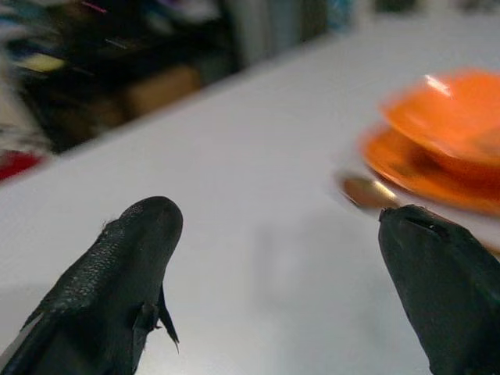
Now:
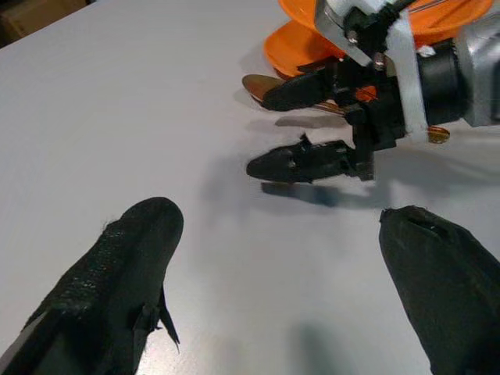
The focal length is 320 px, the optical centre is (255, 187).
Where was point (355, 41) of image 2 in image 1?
moved
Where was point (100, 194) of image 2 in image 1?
[195, 264]
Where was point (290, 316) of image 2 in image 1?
out of view
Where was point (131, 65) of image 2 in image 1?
[233, 150]
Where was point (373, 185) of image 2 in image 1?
hidden
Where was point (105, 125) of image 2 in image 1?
[206, 202]
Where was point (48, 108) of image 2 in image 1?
[161, 181]
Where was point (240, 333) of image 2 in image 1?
out of view
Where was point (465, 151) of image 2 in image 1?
out of view
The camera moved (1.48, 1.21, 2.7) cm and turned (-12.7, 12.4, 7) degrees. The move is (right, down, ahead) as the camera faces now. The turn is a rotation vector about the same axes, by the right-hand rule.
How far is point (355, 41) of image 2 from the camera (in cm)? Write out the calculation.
In image 1: it moved, so can't triangulate
Depth by eye: about 16.8 cm
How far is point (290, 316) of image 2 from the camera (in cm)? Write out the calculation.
In image 1: out of view, so can't triangulate
Depth by eye: about 18.9 cm
